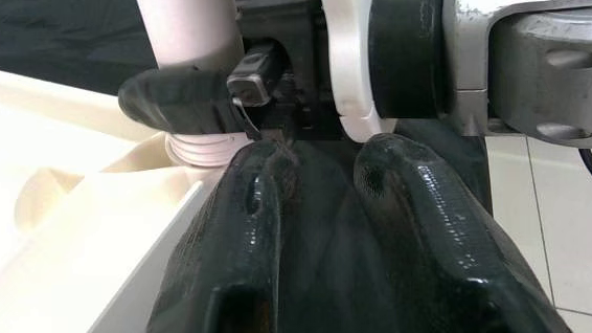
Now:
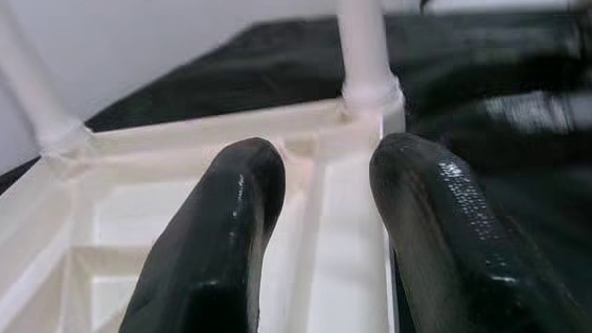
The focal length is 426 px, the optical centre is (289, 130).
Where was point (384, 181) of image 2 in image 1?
on the gripper
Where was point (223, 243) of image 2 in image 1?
on the gripper
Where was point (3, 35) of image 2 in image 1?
out of view
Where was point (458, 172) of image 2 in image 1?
on the gripper
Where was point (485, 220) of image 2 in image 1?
on the gripper
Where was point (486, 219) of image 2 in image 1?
on the gripper
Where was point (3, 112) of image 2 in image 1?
out of view
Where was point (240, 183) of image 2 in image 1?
on the gripper
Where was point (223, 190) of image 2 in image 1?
on the gripper
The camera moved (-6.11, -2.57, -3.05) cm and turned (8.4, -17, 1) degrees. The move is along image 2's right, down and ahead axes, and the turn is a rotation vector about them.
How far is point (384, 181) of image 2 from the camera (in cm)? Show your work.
Match in image 1: it moves with the camera, so can't triangulate
Depth by eye: about 8.8 cm
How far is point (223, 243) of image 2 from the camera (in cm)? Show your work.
Match in image 1: it moves with the camera, so can't triangulate
Depth by eye: about 6.1 cm
